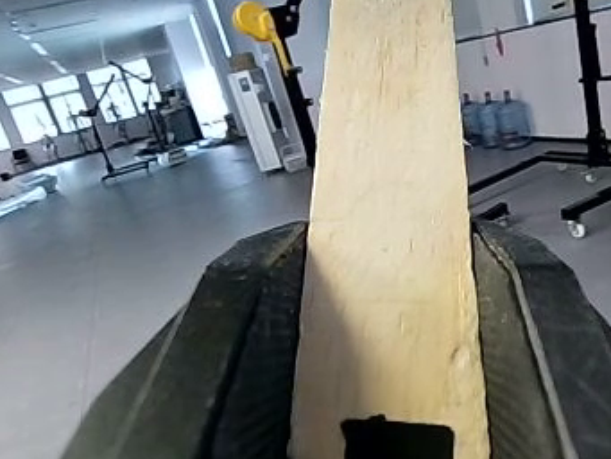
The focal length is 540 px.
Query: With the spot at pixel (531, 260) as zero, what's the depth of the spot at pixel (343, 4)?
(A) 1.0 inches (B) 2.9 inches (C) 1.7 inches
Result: C
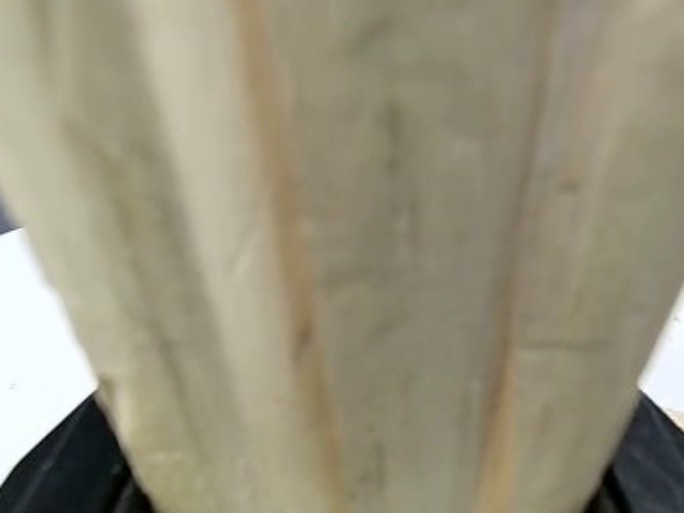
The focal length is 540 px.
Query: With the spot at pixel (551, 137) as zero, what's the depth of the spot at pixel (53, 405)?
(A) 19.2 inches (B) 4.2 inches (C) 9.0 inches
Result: C
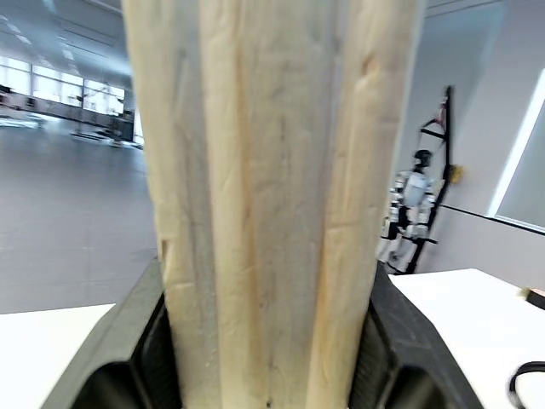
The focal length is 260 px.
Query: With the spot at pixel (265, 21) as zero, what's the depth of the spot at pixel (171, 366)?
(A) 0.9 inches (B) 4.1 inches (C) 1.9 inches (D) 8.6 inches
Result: A
